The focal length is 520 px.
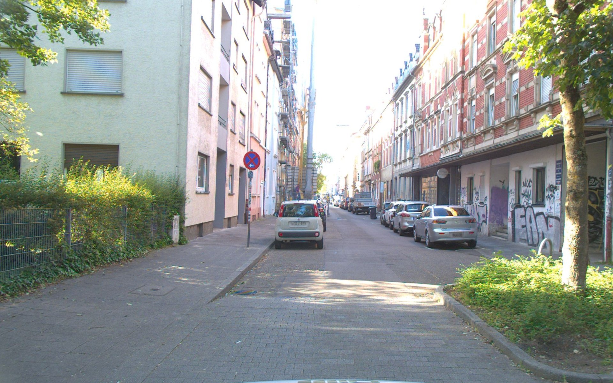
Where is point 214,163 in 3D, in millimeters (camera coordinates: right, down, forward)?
(-3736, -917, 19821)

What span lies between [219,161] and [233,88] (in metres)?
3.46

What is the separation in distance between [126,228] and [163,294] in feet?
13.2

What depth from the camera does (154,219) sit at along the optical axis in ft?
43.4

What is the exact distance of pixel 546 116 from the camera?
7.82m

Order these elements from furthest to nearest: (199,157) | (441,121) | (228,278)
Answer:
(441,121)
(199,157)
(228,278)

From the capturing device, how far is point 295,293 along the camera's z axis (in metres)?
8.94

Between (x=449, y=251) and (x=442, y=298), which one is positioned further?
(x=449, y=251)

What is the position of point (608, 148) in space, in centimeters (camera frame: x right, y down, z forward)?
(813, -105, 1410)

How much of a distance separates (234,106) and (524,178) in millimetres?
13285

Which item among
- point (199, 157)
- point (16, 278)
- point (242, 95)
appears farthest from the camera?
point (242, 95)

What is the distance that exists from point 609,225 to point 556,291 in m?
8.29

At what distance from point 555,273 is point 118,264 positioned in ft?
26.8

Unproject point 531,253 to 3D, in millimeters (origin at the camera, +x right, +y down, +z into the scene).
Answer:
(4661, 1325, 10950)

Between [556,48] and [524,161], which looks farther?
[524,161]

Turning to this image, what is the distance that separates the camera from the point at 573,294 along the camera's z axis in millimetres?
7015

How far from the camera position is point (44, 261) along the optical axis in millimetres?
8055

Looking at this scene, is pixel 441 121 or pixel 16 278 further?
pixel 441 121

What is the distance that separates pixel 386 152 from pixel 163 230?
52.1 m

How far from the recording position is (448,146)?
3177cm

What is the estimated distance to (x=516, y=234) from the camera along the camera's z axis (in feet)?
67.5

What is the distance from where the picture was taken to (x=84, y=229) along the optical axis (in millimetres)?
9286

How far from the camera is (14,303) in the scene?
6367mm
